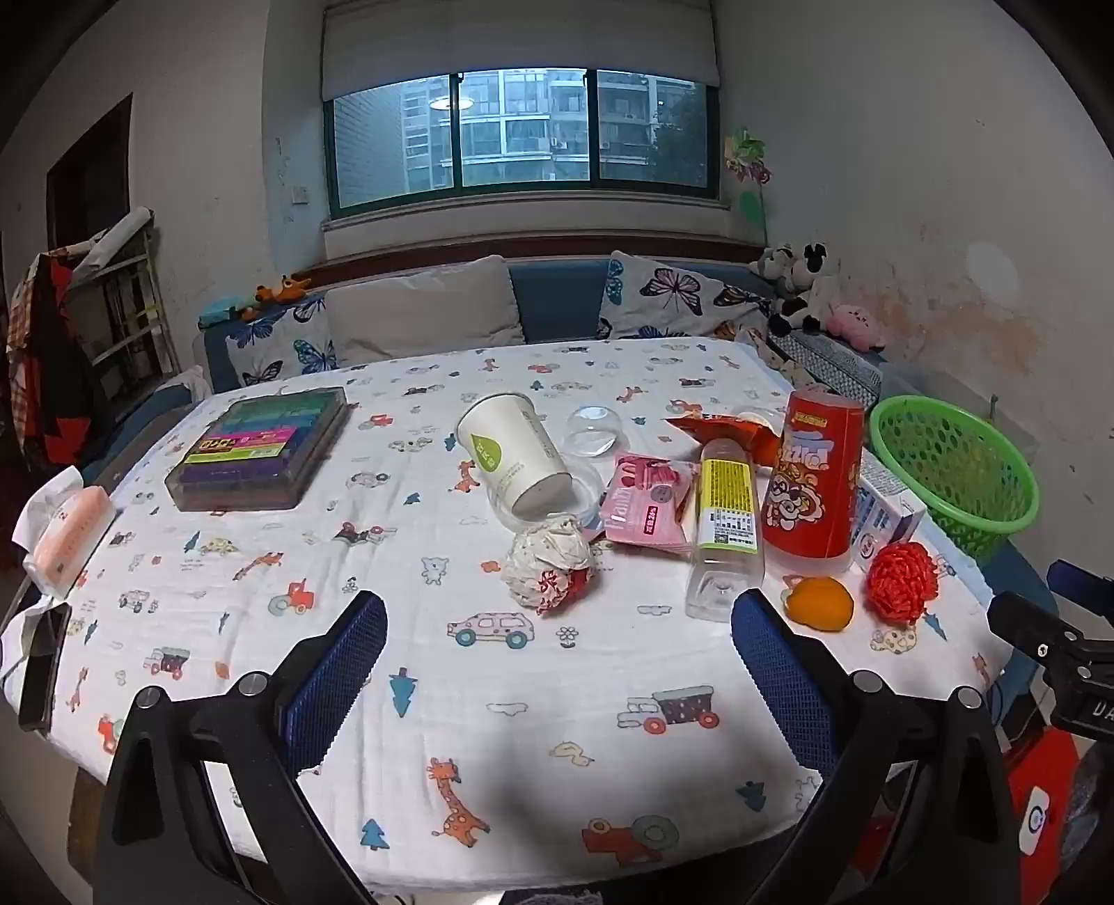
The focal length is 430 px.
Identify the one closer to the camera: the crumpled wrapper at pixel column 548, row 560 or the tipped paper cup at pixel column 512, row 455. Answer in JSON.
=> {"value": "crumpled wrapper"}
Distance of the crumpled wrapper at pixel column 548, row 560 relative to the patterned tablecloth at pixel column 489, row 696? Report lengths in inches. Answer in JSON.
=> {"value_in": 3.4}
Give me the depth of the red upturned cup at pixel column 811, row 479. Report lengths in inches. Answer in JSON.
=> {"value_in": 9.6}
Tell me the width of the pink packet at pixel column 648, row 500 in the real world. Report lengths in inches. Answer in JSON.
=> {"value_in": 2.2}
